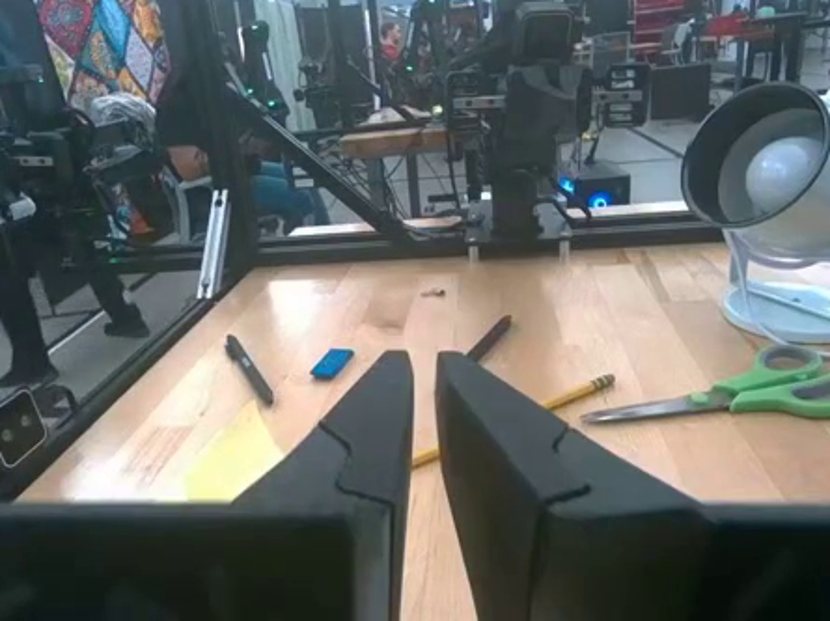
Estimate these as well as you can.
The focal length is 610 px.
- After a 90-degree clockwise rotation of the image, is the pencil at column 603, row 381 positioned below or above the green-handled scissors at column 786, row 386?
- Above.
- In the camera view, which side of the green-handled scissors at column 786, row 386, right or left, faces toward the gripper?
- Left.
